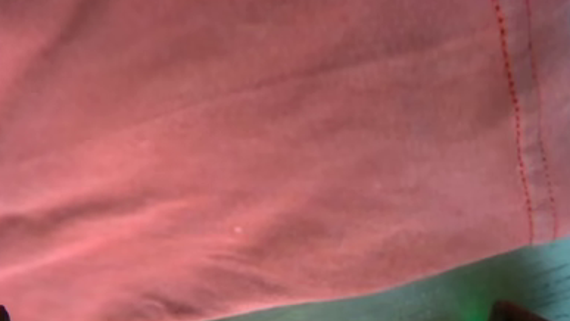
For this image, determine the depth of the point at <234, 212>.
6.6 in.
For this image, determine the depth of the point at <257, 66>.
4.9 in.
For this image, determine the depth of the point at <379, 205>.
5.9 in.
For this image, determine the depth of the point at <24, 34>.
4.8 in.
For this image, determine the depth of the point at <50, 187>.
6.7 in.
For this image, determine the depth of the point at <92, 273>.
8.4 in.
